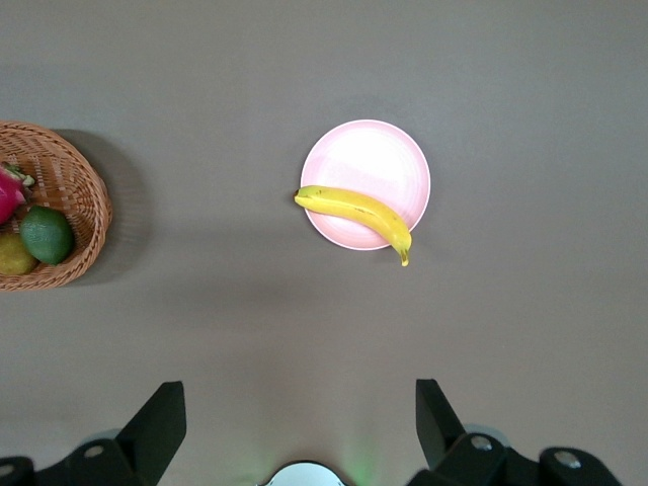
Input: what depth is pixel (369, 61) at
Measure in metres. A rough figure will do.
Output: About 0.58 m from the camera.
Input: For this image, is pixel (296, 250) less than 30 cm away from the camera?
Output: No.
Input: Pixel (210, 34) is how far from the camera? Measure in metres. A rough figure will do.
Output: That's 0.58 m.
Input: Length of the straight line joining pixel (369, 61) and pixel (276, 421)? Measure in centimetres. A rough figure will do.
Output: My estimate is 62 cm.
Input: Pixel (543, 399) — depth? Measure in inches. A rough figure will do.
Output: About 27 in from the camera.
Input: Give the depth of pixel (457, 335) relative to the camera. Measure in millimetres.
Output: I'd say 667 mm.
